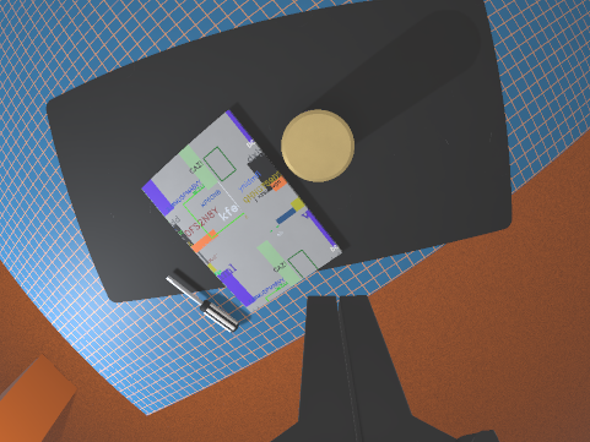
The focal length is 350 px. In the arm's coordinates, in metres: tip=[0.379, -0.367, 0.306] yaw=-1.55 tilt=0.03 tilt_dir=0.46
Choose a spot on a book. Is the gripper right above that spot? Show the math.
Book: at (241, 214)
Where the gripper would land: (316, 165)
Offset right in the image: about -0.098 m
Offset up in the image: about -0.084 m
Image right, in the arm's axes = (cos(yaw), sin(yaw)) = (cos(-1.55), sin(-1.55)) = (0.021, -1.000)
Image up, in the arm's axes = (-sin(yaw), cos(yaw)) = (1.000, 0.021)
Move = offset right * image right + offset up * image up = -0.098 * (0.021, -1.000) + (-0.084) * (1.000, 0.021) = (-0.086, 0.096) m
New position = tip + move = (0.379, -0.367) + (-0.086, 0.096) = (0.293, -0.271) m
Length of the move = sqrt((-0.086)^2 + 0.096^2) = 0.129 m
Lined up (within 0.02 m)? 0.129 >= 0.02, so no
